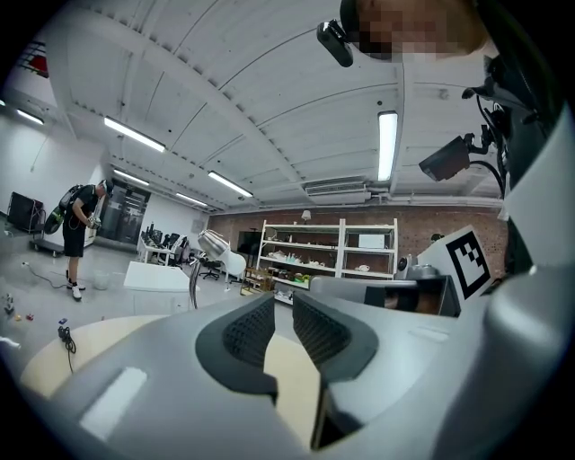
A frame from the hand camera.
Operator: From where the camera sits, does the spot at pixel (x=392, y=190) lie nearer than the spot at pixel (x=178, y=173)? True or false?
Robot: true
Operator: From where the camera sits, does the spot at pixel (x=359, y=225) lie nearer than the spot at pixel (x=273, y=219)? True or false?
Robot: true
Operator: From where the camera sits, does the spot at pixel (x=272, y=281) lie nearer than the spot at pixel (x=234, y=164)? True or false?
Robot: false
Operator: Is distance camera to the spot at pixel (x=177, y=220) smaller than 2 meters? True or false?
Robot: false
